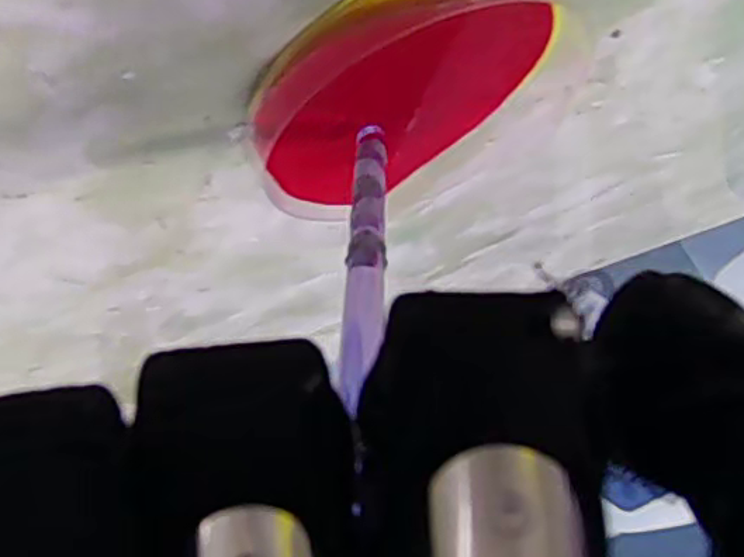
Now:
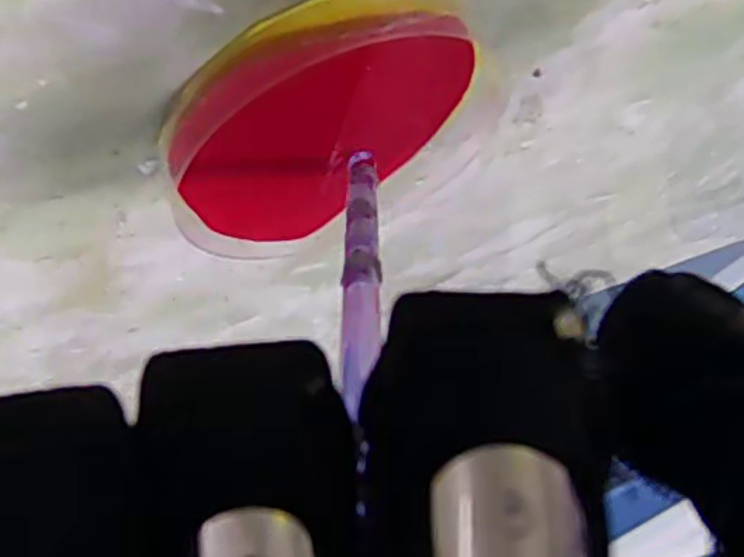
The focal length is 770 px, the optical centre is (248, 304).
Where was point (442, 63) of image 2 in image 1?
[526, 29]
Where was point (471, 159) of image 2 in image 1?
[543, 120]
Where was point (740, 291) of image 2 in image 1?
out of view
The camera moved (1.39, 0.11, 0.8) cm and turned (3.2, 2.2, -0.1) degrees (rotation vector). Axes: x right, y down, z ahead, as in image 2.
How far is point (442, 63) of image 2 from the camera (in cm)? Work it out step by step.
Match in image 1: (526, 29)
Lens distortion: small
With the camera's turn undone = (526, 29) rotated by (-3.2, -2.2, 0.1) degrees = (489, 80)
Shift in x = 489 − 442 = 47 px
Pixels from centre = 489 − 248 = 241 px
Depth = (focal length × move right − pixels from centre × move ahead) ÷ shift = (770 × 1.39 − 241 × 0.8) ÷ 47 = (1070.3 − 192.8) ÷ 47 = 877.5 ÷ 47 = 18.7 cm
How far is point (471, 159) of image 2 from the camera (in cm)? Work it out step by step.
Match in image 1: (543, 120)
Lens distortion: small
With the camera's turn undone = (543, 120) rotated by (-3.2, -2.2, 0.1) degrees = (507, 168)
Shift in x = 507 − 471 = 36 px
Pixels from centre = 507 − 248 = 259 px
Depth = (focal length × move right − pixels from centre × move ahead) ÷ shift = (770 × 1.39 − 259 × 0.8) ÷ 36 = (1070.3 − 207.2) ÷ 36 = 863.1 ÷ 36 = 24.0 cm
